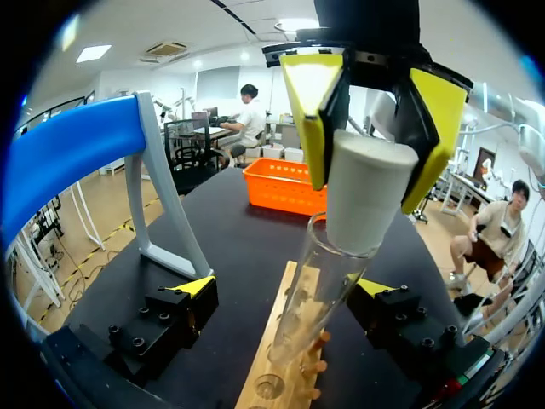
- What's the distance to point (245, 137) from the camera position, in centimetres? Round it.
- 225 centimetres
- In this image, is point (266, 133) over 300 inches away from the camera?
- no
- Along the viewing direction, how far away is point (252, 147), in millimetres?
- 2374 millimetres
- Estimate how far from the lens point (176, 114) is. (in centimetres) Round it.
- 204 centimetres
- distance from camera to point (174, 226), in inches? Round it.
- 8 inches
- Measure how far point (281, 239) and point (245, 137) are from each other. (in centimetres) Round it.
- 222 centimetres
